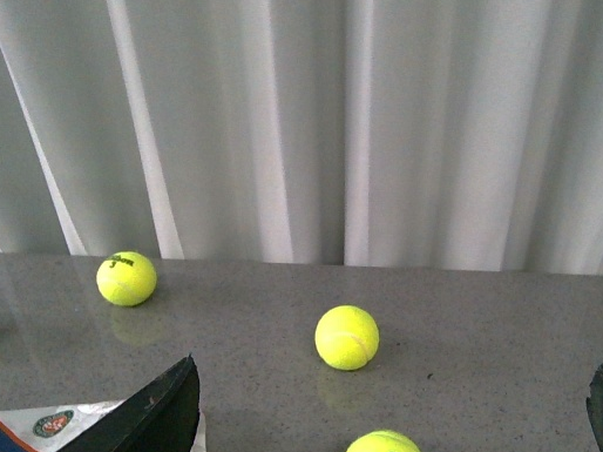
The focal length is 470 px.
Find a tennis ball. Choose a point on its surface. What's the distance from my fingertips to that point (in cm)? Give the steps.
Where the fingertips would meet: at (384, 373), depth ~ 10.0 cm
Tennis ball: at (345, 330), depth ~ 47.3 cm
Forward = object depth - fingertip depth = 47.3 - 10.0 = 37.3 cm
Right of the fingertips ~ -1.0 cm
Down from the fingertips ~ 4.0 cm
Straight-line distance = sqrt(forward**2 + right**2 + down**2) = sqrt(37.3**2 + (-1.0)**2 + 4.0**2) = 37.5 cm
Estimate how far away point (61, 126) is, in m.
0.615
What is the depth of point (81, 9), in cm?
56.4
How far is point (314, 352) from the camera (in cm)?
52.9
